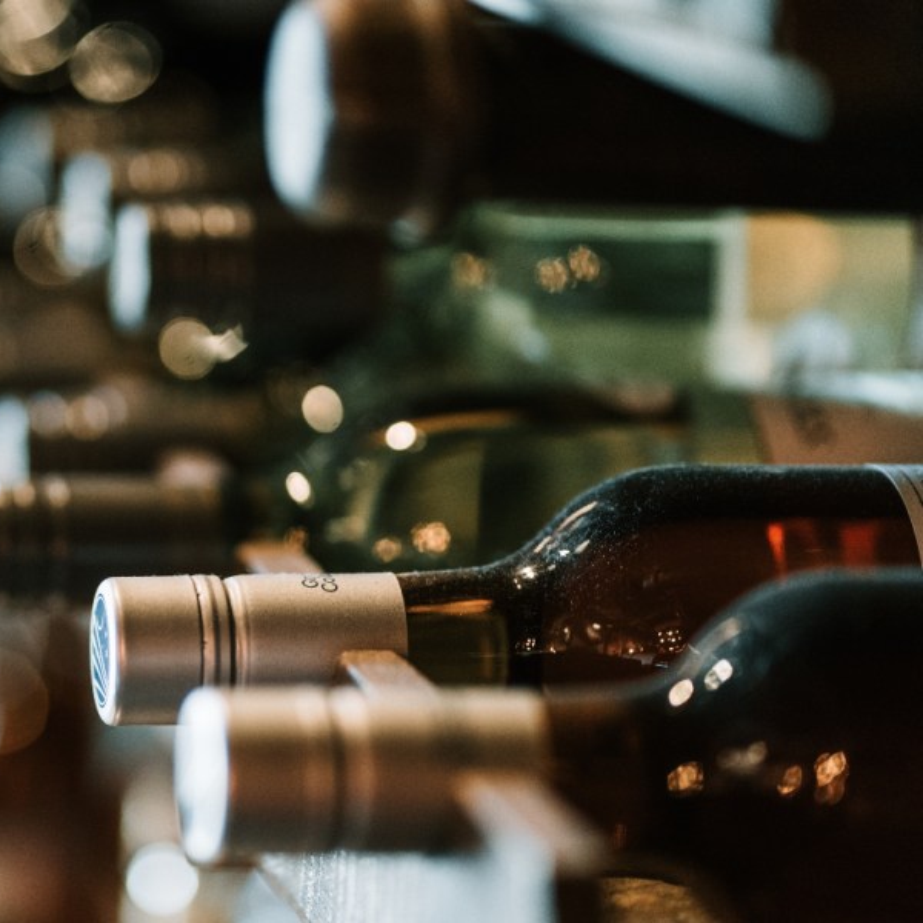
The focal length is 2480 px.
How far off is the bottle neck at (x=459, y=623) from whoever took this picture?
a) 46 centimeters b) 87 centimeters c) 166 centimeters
a
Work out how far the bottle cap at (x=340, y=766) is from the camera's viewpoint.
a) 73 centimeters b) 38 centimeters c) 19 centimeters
b
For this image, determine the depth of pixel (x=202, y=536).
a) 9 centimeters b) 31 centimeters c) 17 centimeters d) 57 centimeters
d
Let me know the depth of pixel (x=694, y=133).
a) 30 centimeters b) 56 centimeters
b
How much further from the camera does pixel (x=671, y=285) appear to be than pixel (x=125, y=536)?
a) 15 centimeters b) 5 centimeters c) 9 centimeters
c
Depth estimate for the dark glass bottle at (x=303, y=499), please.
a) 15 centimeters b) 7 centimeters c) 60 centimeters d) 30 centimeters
c
